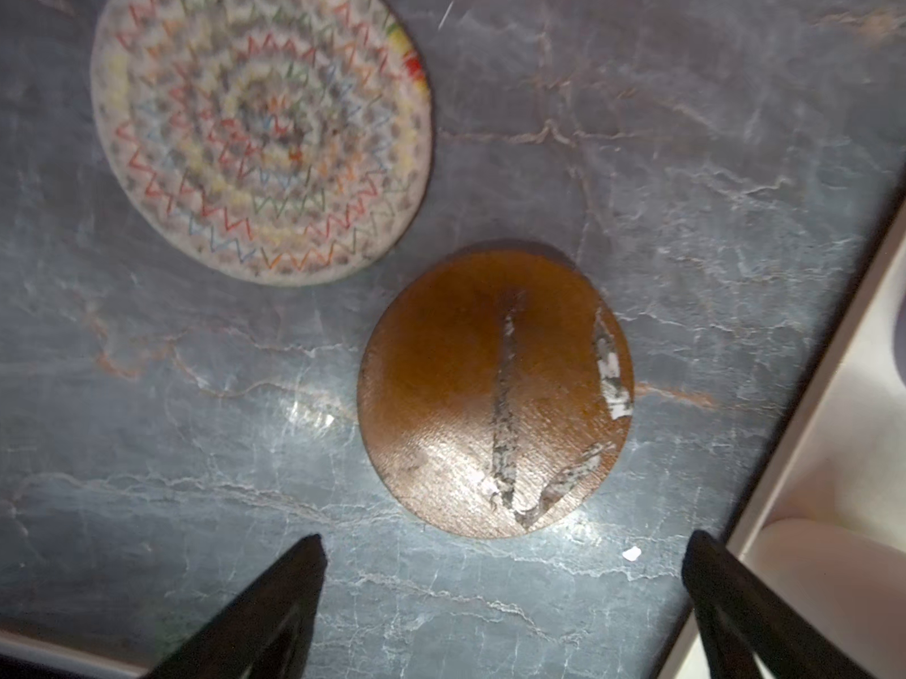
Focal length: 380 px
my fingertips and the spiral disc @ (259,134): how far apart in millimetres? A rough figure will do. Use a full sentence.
The gap from the gripper tips to the spiral disc @ (259,134) is around 146 millimetres.
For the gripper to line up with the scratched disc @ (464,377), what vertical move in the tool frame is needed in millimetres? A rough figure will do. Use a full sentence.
Measured in the wrist cam image, the scratched disc @ (464,377)'s vertical distance from the end effector's aim line is 8 millimetres up.
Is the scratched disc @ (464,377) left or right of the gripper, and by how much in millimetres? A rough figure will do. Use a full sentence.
To be in line with the scratched disc @ (464,377), the fingertips should slide 15 millimetres to the left.
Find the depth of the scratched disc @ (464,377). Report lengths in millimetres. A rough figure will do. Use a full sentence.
The range from the camera to the scratched disc @ (464,377) is 148 millimetres.
